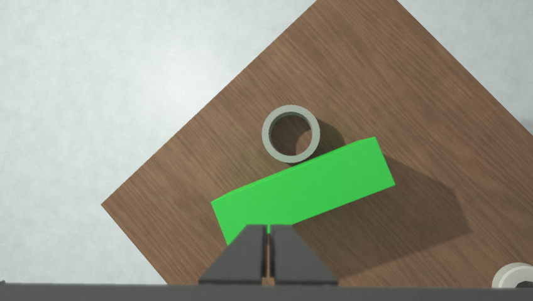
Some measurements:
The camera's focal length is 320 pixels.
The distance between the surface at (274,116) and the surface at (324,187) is 0.163 m.
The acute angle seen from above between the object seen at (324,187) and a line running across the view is 22°.
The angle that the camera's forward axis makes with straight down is 6°.
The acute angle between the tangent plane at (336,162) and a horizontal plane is 0°.
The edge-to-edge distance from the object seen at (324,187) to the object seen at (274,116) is 0.005 m.
